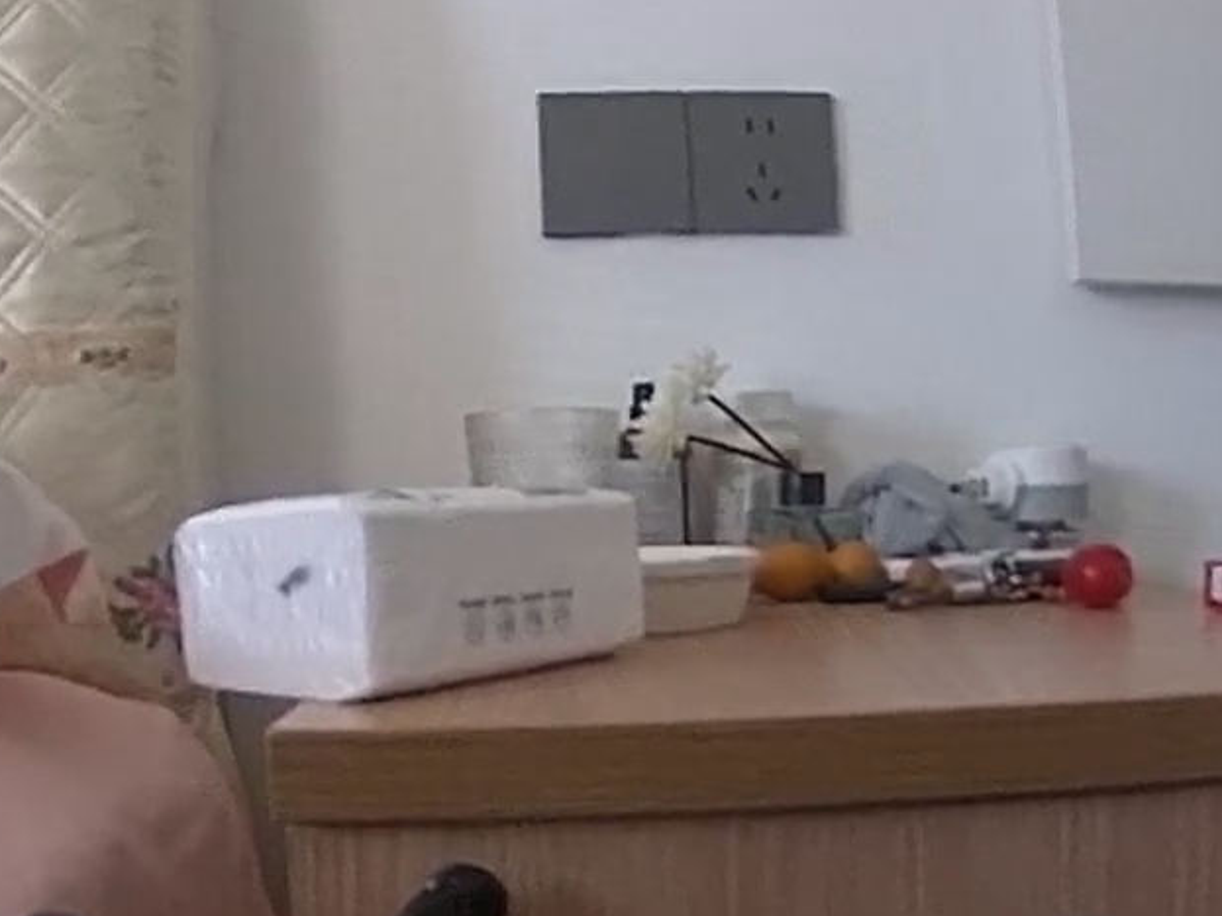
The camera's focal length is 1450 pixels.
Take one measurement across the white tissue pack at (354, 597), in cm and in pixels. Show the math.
Actual size ≈ 16.0 cm
Edge pixels: (182, 613), (647, 572)
Size in pixels = √((647 - 182)² + (613 - 572)²) = 467 px
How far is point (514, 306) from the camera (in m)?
0.817
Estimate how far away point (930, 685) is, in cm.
41.0
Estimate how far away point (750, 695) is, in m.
0.411
